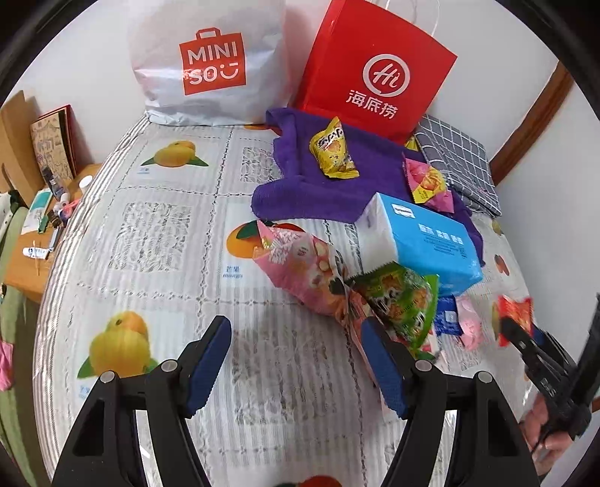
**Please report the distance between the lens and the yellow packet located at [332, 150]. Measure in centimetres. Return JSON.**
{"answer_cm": 27.5}

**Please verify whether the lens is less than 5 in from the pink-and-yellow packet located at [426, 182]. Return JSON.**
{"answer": false}

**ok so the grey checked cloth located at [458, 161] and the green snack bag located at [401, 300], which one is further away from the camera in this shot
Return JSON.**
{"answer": "grey checked cloth"}

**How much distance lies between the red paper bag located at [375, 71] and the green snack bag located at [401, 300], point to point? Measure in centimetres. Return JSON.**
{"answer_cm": 34.8}

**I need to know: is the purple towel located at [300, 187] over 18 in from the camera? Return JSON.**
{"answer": false}

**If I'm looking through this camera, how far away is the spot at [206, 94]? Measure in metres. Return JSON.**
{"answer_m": 0.246}

